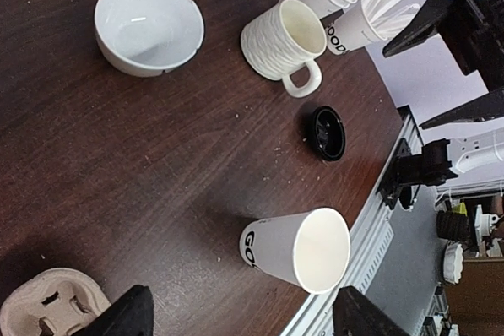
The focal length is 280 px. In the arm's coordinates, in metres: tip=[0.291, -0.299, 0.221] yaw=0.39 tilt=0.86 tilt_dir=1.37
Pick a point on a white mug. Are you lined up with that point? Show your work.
White mug: at (283, 41)
Going straight down, the gripper lands at: (132, 250)
Offset right in the picture ≈ 0.141 m
Offset up in the picture ≈ 0.252 m
Picture right, in the arm's axes = (cos(yaw), sin(yaw)) = (cos(0.39), sin(0.39)) = (0.925, 0.380)
Picture up, in the arm's axes = (-sin(yaw), cos(yaw)) = (-0.380, 0.925)
Move = offset right × picture right + offset up × picture up = 0.141 × (0.925, 0.380) + 0.252 × (-0.380, 0.925) = (0.035, 0.287) m
Target = tip + move = (0.291, -0.299) + (0.035, 0.287) = (0.326, -0.012) m
Distance to move = √(0.035² + 0.287²) = 0.289 m
Lined up (within 0.02 m)? 0.289 ≥ 0.02, so no
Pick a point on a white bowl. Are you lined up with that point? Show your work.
White bowl: at (148, 21)
Going straight down, the gripper lands at: (132, 250)
Offset right in the picture ≈ -0.018 m, after correcting for the viewing angle (in raw pixels, the point is right of the landing spot)
Offset up in the picture ≈ 0.253 m
Picture right, in the arm's axes = (cos(yaw), sin(yaw)) = (cos(0.39), sin(0.39)) = (0.925, 0.380)
Picture up, in the arm's axes = (-sin(yaw), cos(yaw)) = (-0.380, 0.925)
Move = offset right × picture right + offset up × picture up = -0.018 × (0.925, 0.380) + 0.253 × (-0.380, 0.925) = (-0.113, 0.227) m
Target = tip + move = (0.291, -0.299) + (-0.113, 0.227) = (0.178, -0.072) m
Distance to move = √((-0.113)² + 0.227²) = 0.254 m
Lined up (within 0.02 m)? 0.254 ≥ 0.02, so no
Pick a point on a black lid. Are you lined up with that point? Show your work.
Black lid: at (327, 131)
Going straight down, the gripper lands at: (132, 250)
Offset right in the picture ≈ 0.294 m
Offset up in the picture ≈ 0.183 m
Picture right, in the arm's axes = (cos(yaw), sin(yaw)) = (cos(0.39), sin(0.39)) = (0.925, 0.380)
Picture up, in the arm's axes = (-sin(yaw), cos(yaw)) = (-0.380, 0.925)
Move = offset right × picture right + offset up × picture up = 0.294 × (0.925, 0.380) + 0.183 × (-0.380, 0.925) = (0.202, 0.281) m
Target = tip + move = (0.291, -0.299) + (0.202, 0.281) = (0.493, -0.018) m
Distance to move = √(0.202² + 0.281²) = 0.346 m
Lined up (within 0.02 m)? 0.346 ≥ 0.02, so no
